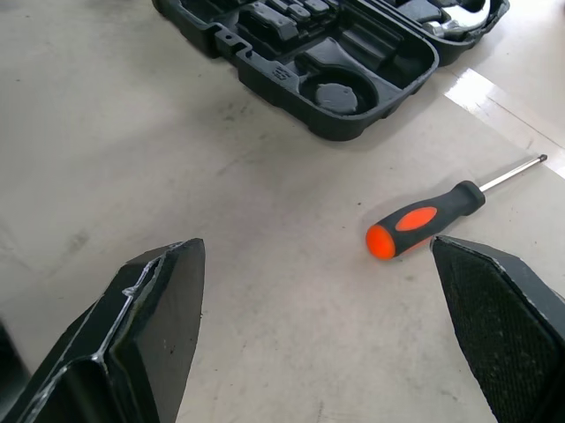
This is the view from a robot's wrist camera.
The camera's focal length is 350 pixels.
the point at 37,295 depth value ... 7.5 inches
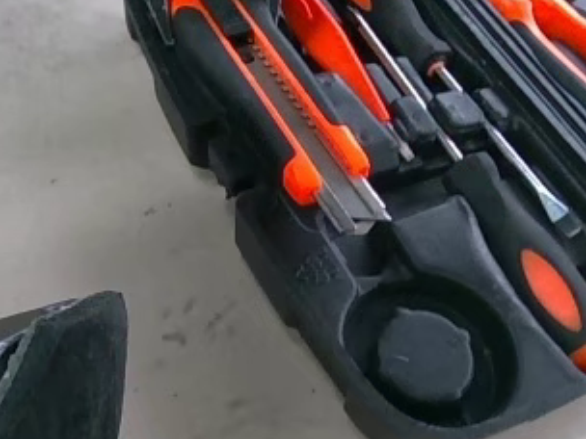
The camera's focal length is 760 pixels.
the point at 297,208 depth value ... 10.4 inches
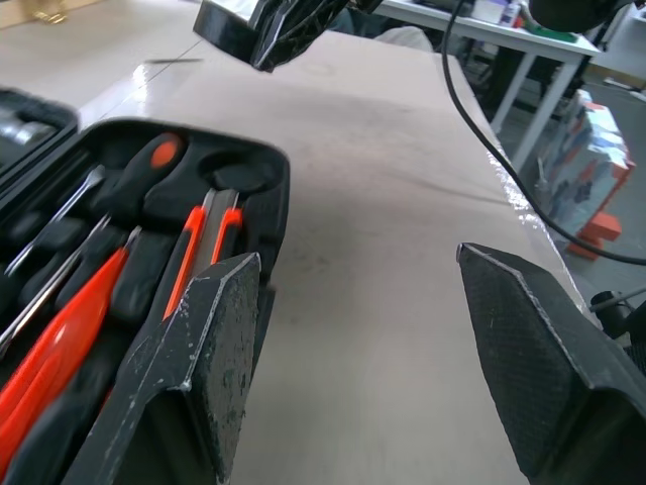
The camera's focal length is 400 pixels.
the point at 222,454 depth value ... 2.7 inches
